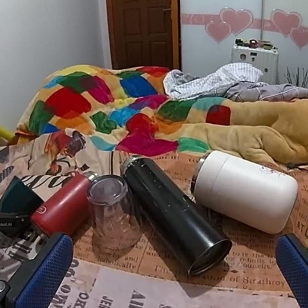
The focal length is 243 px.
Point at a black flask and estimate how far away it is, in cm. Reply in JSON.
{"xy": [175, 215], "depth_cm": 28.2}
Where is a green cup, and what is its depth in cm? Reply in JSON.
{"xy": [21, 197], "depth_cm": 32.1}
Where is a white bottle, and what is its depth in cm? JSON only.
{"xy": [246, 191], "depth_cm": 29.2}
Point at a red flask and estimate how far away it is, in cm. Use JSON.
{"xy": [62, 207], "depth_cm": 30.7}
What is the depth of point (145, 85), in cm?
102.8
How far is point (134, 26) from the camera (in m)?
2.44
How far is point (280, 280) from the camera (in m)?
0.26
